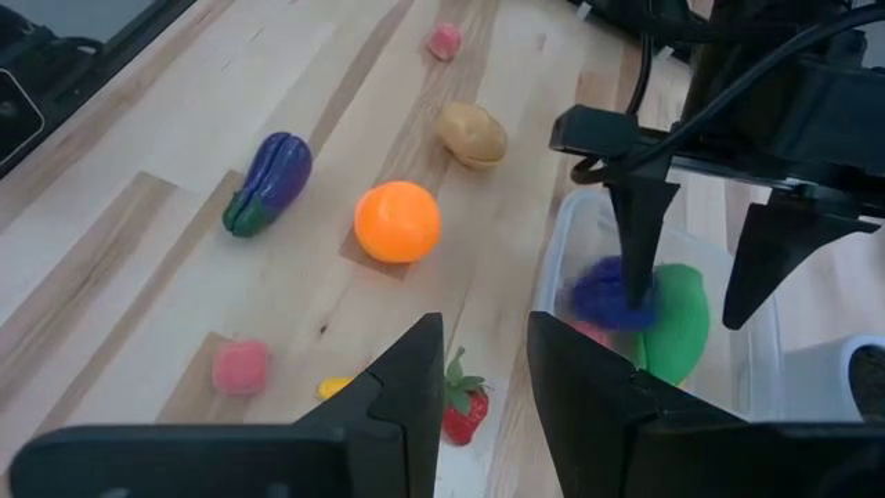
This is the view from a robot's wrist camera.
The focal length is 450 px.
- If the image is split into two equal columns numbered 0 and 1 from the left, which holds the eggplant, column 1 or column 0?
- Column 0.
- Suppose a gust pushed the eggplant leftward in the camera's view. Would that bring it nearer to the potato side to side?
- No.
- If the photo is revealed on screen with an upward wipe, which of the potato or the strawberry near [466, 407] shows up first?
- The strawberry.
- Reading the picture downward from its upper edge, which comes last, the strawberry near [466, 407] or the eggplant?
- The strawberry.
